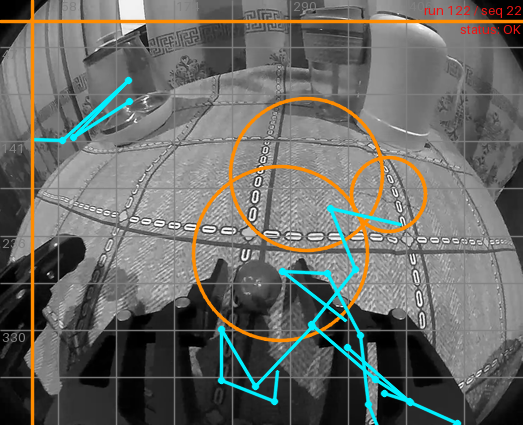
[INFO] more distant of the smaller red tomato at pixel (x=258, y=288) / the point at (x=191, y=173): the point at (x=191, y=173)
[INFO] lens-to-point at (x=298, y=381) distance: 0.08 metres
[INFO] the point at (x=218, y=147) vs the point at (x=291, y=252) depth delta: 0.09 metres
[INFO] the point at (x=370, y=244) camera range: 0.13 metres
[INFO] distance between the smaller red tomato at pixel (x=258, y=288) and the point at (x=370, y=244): 0.09 metres
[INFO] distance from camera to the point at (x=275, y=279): 0.10 metres
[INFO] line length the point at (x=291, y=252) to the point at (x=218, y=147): 0.15 metres
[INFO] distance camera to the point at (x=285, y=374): 0.08 metres
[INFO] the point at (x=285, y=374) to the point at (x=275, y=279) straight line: 0.06 metres
